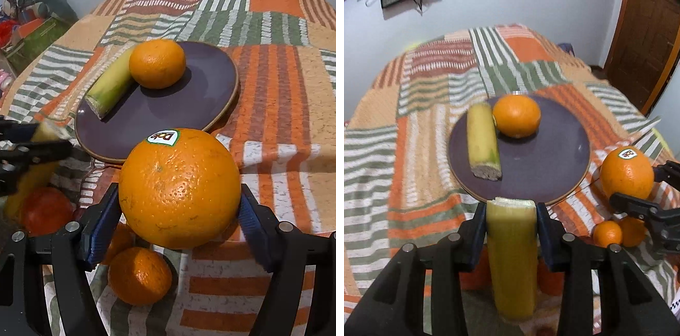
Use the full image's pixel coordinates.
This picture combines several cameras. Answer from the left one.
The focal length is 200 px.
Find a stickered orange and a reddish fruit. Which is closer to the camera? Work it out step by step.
Stickered orange: pixel (180, 187), depth ~ 8.5 cm
Reddish fruit: pixel (46, 210), depth ~ 12.2 cm
Depths: 8.5 < 12.2
Answer: stickered orange
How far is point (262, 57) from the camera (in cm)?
21.8
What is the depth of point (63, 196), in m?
0.141
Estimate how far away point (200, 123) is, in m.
0.169
